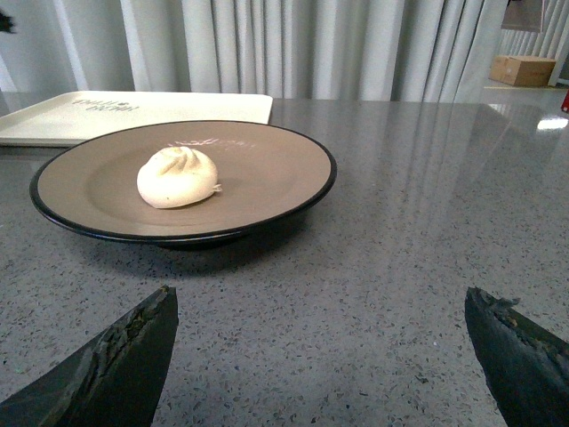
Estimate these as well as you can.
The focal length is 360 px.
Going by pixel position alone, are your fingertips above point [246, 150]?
No.

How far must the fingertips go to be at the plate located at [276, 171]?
About 22.5 cm from the plate located at [276, 171].

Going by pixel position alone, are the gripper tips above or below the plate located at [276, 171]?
In the image, the gripper tips are below the plate located at [276, 171].

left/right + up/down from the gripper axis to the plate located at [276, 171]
Go 1.7 cm left and 5.2 cm down.

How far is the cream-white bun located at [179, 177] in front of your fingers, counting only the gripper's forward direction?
Looks like 15.5 cm.

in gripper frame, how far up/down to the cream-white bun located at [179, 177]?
The gripper should go 3.1 cm down.

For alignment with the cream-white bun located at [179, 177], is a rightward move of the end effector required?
no

